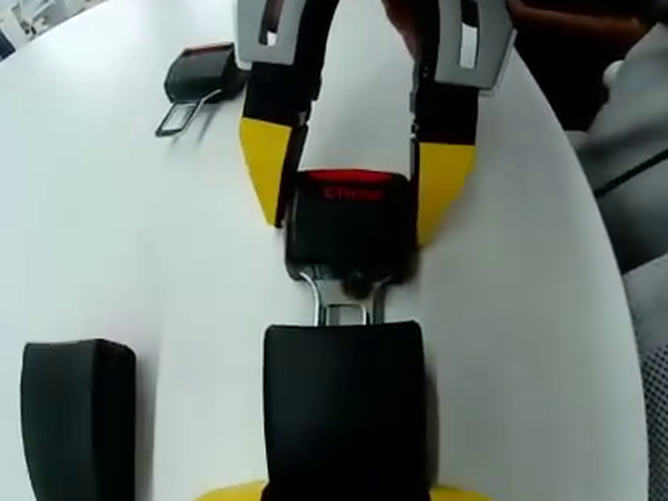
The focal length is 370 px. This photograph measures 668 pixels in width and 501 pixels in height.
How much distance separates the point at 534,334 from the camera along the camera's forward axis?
0.460ft

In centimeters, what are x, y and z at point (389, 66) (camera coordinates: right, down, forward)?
(3.6, -12.7, 22.6)

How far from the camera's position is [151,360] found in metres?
0.138

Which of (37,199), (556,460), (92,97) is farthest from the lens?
(92,97)

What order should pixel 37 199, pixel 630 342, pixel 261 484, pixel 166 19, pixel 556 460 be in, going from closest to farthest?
pixel 261 484 → pixel 556 460 → pixel 630 342 → pixel 37 199 → pixel 166 19

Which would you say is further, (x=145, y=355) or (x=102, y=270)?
(x=102, y=270)

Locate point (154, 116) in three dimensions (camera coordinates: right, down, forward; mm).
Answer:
(-118, -93, 211)

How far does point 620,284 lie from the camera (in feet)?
0.496

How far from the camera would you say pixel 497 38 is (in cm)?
10.8

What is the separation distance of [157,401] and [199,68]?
19.3 cm

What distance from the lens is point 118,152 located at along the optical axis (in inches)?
7.79

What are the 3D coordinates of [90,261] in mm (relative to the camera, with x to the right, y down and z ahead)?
(-128, 1, 162)

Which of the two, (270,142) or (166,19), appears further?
(166,19)

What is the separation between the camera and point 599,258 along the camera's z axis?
0.518ft

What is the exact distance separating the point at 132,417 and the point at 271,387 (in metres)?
0.072

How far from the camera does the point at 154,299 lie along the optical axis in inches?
5.95

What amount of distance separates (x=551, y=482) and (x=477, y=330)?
76mm

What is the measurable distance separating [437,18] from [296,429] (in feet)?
0.477

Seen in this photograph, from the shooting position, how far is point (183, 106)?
8.28 inches

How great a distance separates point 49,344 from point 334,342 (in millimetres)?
118

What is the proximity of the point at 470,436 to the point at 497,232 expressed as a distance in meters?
0.095

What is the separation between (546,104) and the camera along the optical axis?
0.215 m

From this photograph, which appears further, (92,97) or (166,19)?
(166,19)
